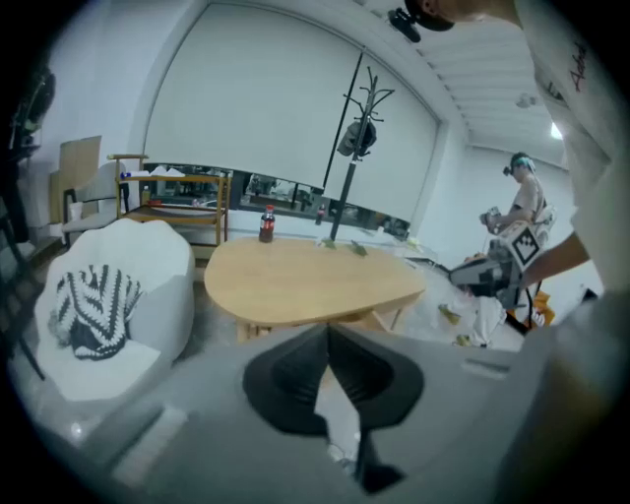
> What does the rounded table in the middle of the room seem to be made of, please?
Light-coloured wood
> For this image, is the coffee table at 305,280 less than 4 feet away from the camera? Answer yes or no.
yes
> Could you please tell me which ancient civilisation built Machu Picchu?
The Inca
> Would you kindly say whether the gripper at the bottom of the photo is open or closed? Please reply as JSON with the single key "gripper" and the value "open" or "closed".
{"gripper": "closed"}
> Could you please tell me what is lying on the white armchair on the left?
A black-and-white patterned cloth
